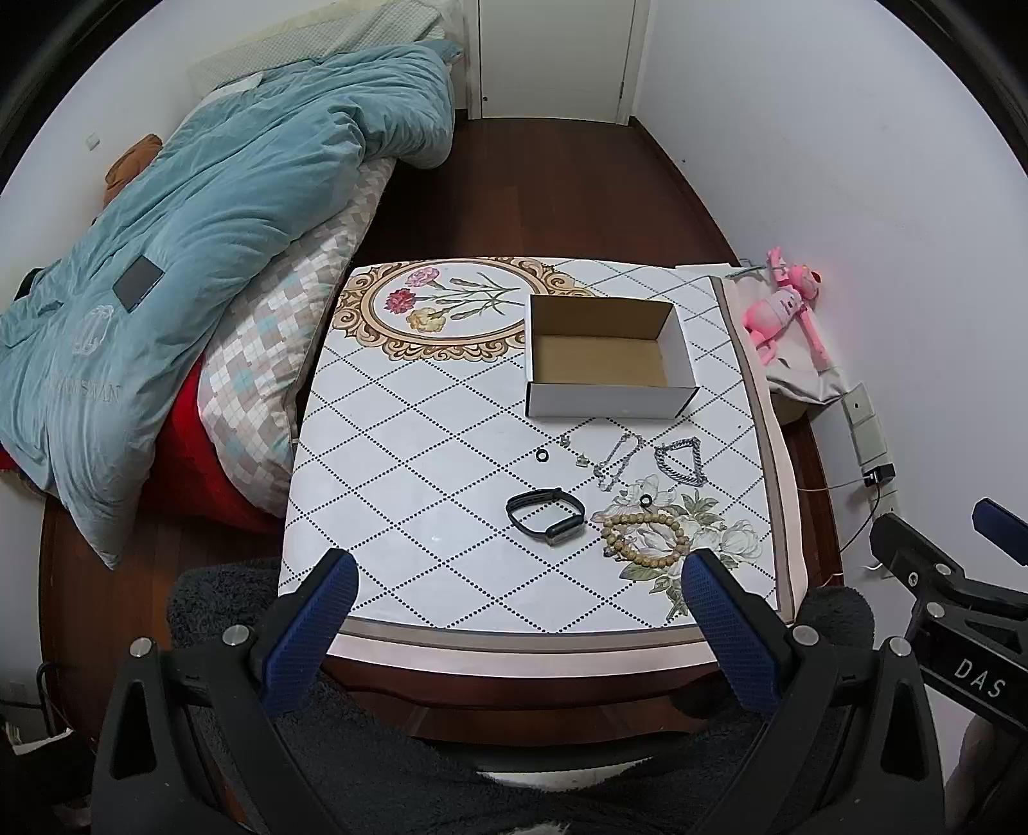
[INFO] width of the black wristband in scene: 72 millimetres.
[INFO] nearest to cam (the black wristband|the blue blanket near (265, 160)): The black wristband.
